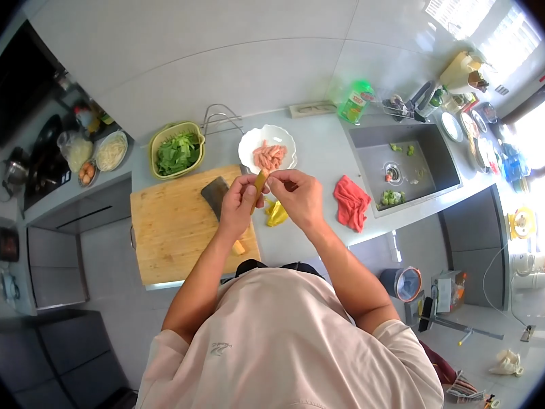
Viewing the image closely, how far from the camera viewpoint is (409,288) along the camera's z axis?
3.941 ft

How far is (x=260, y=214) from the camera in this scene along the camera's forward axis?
0.689 m

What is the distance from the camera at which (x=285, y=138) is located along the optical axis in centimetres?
73.0

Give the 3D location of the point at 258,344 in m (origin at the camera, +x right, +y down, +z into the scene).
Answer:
(-0.020, 0.197, 0.248)

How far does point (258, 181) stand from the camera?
15.89 inches

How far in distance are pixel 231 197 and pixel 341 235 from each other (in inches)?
17.43

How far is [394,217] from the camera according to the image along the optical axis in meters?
0.717

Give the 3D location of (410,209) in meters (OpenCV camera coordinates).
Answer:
(0.566, 0.020, 0.721)

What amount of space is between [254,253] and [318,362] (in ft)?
1.530

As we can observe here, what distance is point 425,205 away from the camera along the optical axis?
0.732 m

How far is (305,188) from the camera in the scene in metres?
0.358

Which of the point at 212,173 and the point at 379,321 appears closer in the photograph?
the point at 379,321

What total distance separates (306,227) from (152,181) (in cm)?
69.9

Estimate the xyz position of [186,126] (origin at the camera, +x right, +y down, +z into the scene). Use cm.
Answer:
(-31.7, -29.0, 69.5)

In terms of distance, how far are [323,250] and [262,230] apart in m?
0.332

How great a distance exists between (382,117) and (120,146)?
118.5cm

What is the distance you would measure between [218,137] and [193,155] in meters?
0.128

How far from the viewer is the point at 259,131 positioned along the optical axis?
0.734 m

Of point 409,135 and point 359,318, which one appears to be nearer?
point 359,318

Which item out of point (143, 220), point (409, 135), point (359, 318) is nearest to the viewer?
point (359, 318)

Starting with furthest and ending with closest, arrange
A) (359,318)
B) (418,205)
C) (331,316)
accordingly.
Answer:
(418,205) > (359,318) > (331,316)

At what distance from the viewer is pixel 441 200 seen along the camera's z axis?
2.489 feet
